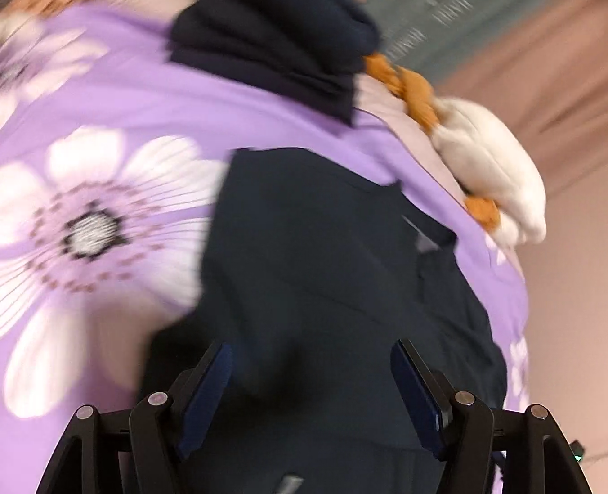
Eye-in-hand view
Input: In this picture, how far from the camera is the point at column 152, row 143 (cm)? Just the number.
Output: 21.2
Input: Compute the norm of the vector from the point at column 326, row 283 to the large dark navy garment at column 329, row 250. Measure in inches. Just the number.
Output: 1.4
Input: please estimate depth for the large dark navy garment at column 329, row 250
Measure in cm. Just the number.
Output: 25.1
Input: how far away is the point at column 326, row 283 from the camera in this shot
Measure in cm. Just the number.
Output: 22.8
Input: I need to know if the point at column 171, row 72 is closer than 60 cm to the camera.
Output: Yes
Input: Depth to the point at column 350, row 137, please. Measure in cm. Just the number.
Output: 41.3
